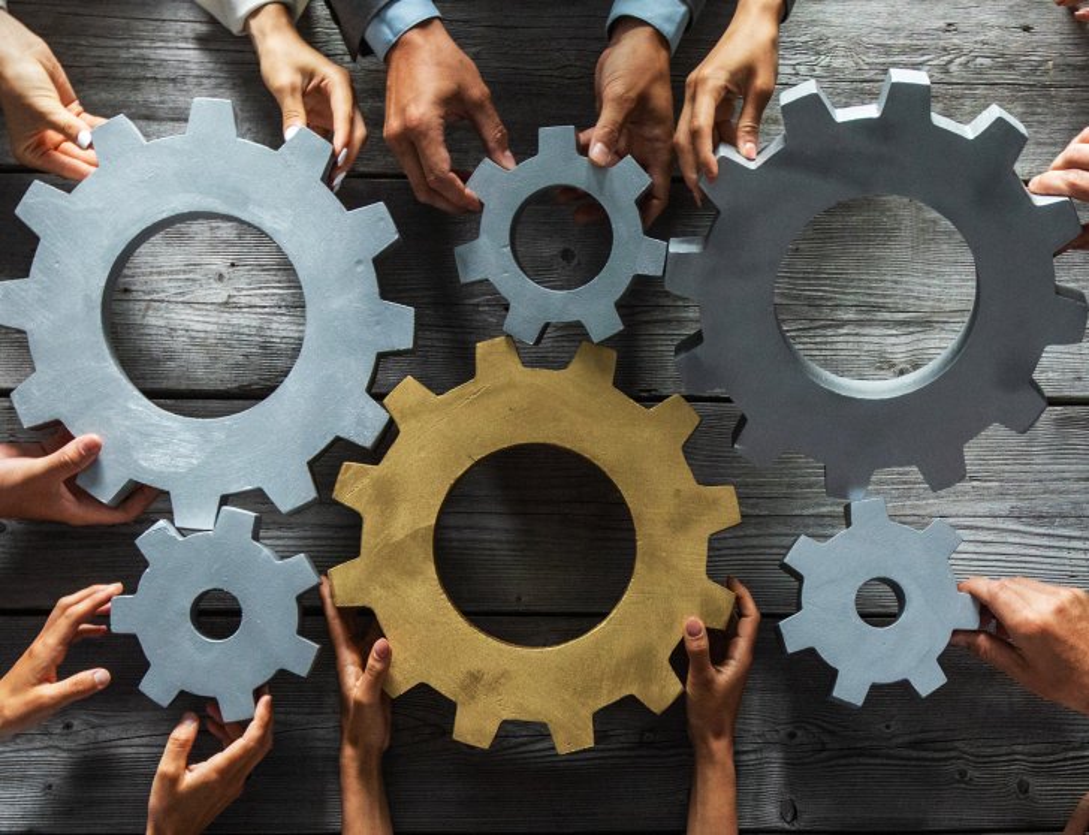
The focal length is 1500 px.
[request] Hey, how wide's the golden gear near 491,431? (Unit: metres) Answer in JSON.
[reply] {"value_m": 0.317}
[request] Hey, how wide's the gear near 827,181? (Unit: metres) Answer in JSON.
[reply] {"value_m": 0.316}
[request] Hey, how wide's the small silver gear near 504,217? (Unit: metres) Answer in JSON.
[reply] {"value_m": 0.154}
